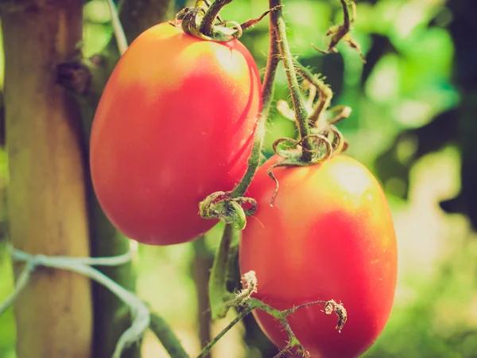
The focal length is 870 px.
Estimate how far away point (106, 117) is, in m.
0.289
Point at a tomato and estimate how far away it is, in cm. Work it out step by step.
Pixel: (172, 133)
Edges: (134, 238), (204, 40)
Span in the image = √((204 - 134)² + (238 - 40)²) = 210 px
Actual span ≈ 6.8 cm
Depth = focal length · actual span / span in the image = 870 · 6.8 / 210 = 28.2 cm
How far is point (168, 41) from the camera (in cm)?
28.5
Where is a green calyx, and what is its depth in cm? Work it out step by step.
Pixel: (227, 208)
Edges: (199, 204), (254, 212)
Span in the image = √((254 - 199)² + (212 - 204)²) = 56 px
Actual span ≈ 1.7 cm
Depth = focal length · actual span / span in the image = 870 · 1.7 / 56 = 26.4 cm
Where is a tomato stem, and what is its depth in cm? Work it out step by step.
Pixel: (263, 116)
Edges: (244, 194), (273, 11)
Span in the image = √((273 - 244)² + (194 - 11)²) = 185 px
Actual span ≈ 6.0 cm
Depth = focal length · actual span / span in the image = 870 · 6.0 / 185 = 28.2 cm
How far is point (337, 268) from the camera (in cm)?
28.5
